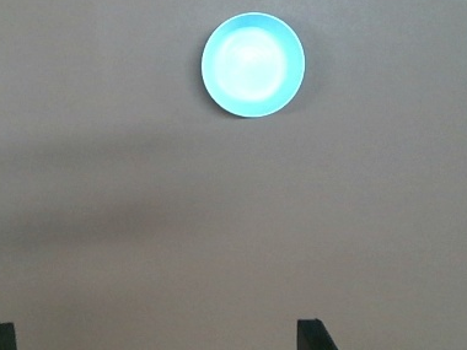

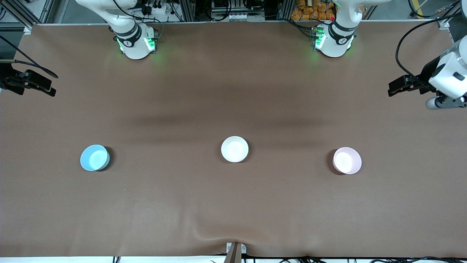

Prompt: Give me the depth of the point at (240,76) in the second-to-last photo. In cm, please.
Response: 59 cm

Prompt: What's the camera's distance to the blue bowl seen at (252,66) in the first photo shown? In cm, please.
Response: 59 cm

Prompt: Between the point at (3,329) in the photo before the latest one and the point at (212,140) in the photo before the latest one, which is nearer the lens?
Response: the point at (3,329) in the photo before the latest one

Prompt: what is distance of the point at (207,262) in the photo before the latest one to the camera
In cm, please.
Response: 64 cm

